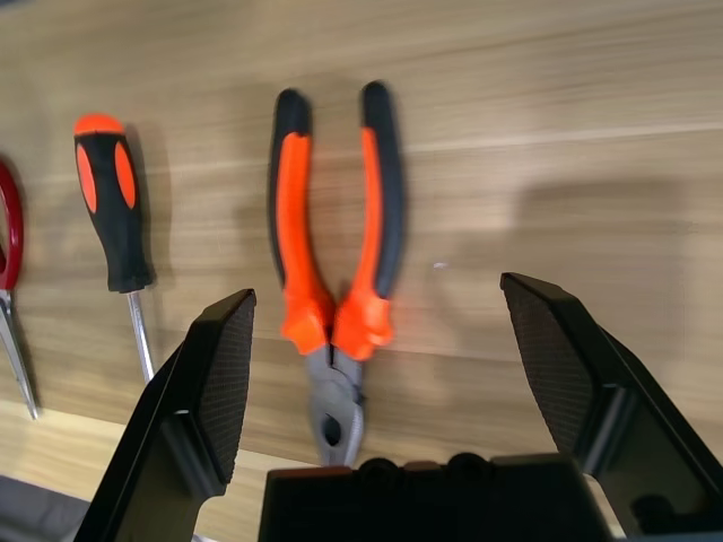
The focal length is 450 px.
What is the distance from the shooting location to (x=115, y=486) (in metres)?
0.067

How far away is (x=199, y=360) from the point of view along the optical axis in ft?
0.303

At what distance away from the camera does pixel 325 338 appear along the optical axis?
0.188 m

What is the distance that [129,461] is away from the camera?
7.1 centimetres

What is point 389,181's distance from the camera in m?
0.172

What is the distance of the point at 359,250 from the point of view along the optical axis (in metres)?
0.190

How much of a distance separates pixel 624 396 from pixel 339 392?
0.130 m

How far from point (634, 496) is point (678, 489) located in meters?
0.012

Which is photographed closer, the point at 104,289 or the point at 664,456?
the point at 664,456

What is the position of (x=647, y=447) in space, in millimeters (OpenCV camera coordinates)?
(48, 29, 73)

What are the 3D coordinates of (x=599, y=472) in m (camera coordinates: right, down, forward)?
(0.047, 0.039, 0.085)

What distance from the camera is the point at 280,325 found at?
0.210 metres

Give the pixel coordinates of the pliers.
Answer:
(296, 215)

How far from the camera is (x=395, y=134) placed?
6.80 inches

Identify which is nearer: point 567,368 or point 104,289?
point 567,368

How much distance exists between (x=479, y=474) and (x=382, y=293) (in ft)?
0.383

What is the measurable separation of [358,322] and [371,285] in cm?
1.6

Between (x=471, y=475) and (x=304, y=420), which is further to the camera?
(x=304, y=420)
